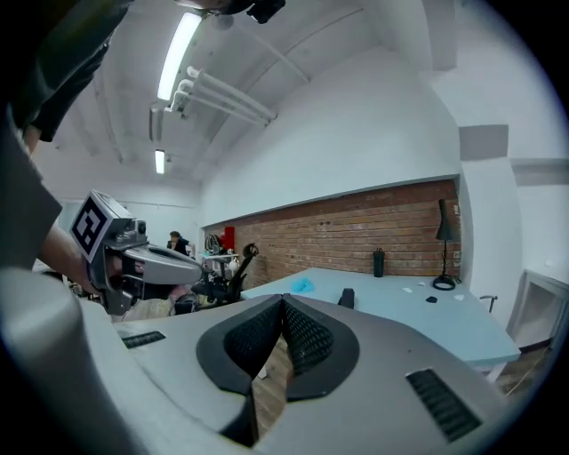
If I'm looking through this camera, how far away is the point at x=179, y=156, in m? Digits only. 2.716
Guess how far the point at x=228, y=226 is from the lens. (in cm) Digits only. 279.7
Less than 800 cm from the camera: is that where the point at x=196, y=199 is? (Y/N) Y
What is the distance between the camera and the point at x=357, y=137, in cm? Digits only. 90.2
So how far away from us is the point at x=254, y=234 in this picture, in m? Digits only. 2.091
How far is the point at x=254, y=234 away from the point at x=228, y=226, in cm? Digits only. 104.0
